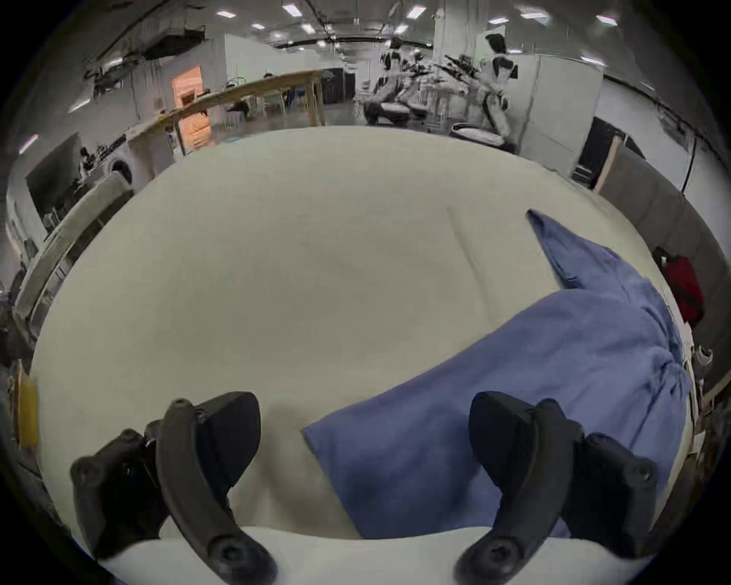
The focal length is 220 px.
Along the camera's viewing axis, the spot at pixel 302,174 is 11.8in out.
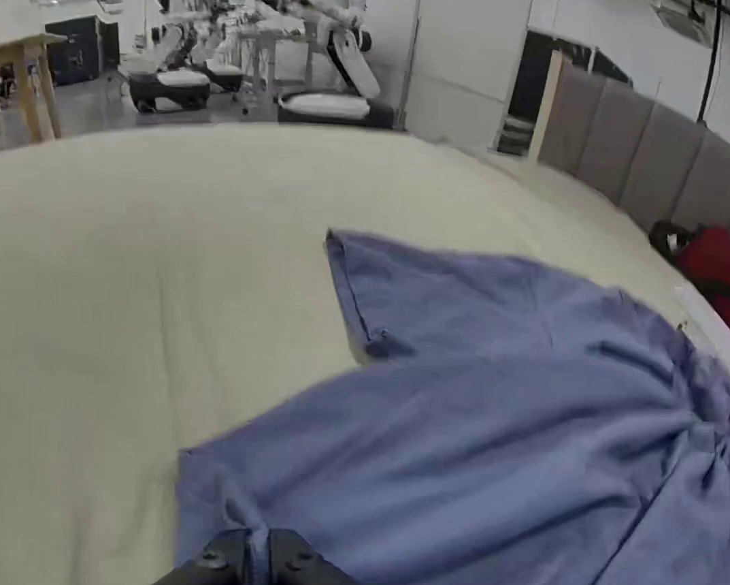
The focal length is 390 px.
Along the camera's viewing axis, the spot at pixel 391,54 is 124.7in out.
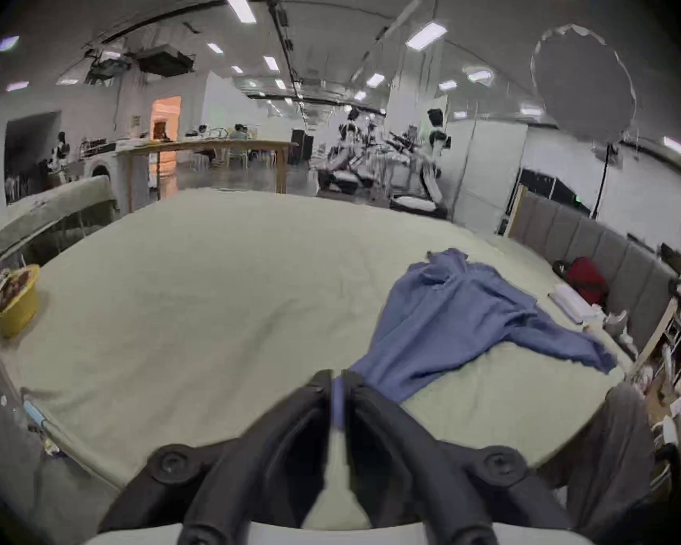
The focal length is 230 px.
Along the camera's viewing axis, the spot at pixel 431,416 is 7.9in out.
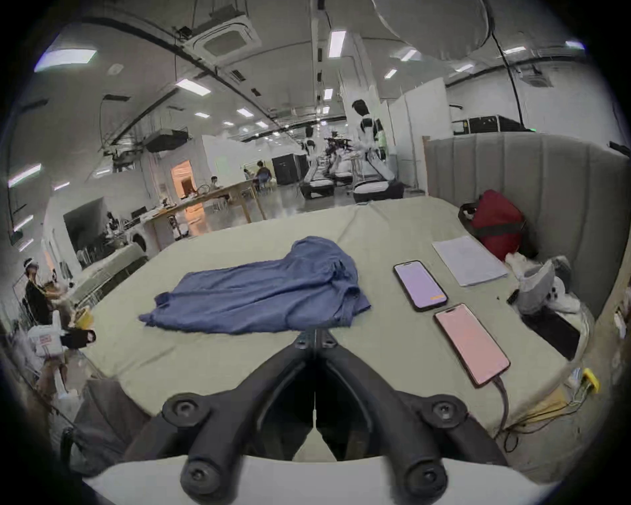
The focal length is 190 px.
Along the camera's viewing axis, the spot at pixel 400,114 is 102.1in out.
